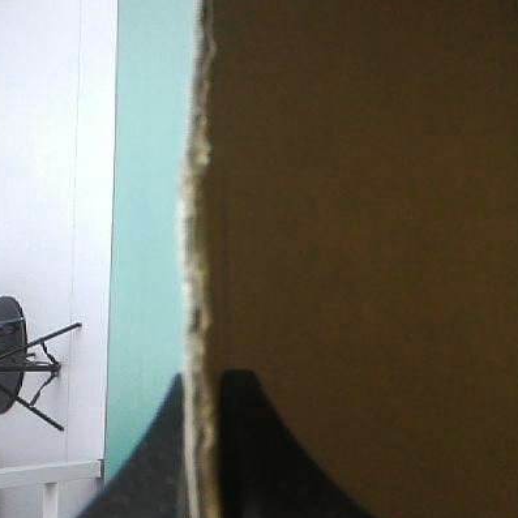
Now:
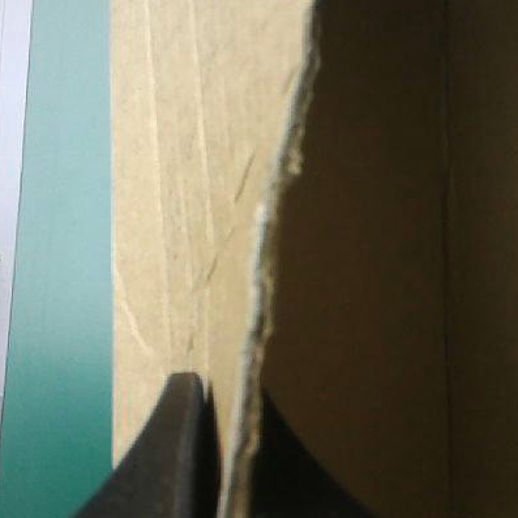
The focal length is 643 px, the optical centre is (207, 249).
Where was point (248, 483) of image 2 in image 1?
on the gripper
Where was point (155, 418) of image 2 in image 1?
on the gripper
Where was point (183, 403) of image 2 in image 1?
on the gripper
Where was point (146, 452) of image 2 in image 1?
on the gripper
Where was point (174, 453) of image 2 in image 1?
on the gripper
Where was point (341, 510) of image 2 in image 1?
on the gripper
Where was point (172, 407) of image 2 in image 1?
on the gripper
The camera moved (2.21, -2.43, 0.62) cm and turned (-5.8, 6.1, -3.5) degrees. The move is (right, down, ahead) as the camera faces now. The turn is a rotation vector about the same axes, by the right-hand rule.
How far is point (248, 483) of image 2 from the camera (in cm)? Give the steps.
In image 1: it moves with the camera, so can't triangulate
Depth by eye ~ 8.0 cm
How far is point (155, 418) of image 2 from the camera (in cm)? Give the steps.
In image 1: it moves with the camera, so can't triangulate
Depth by eye ~ 9.7 cm
